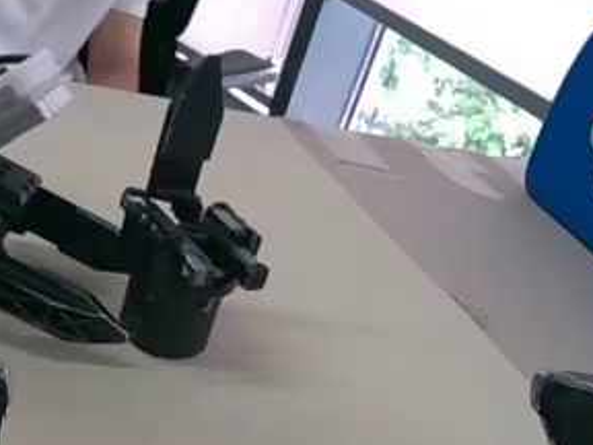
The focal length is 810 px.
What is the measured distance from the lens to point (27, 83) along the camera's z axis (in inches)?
14.40

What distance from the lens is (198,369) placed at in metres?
0.390

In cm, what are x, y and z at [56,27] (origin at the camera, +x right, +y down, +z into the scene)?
(-28.1, -22.7, 94.7)

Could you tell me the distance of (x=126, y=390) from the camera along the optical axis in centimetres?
35.6

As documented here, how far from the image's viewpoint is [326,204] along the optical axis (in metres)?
0.648

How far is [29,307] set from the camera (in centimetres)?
37.0

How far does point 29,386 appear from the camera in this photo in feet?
1.104

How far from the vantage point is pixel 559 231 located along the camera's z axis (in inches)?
30.37

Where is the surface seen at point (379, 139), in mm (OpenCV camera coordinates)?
(85, -86, 869)

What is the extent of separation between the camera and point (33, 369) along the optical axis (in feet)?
1.140

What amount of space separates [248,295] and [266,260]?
0.179ft

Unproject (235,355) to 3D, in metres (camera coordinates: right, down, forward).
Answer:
(-0.032, 0.068, 0.413)

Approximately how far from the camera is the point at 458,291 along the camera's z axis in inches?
22.75
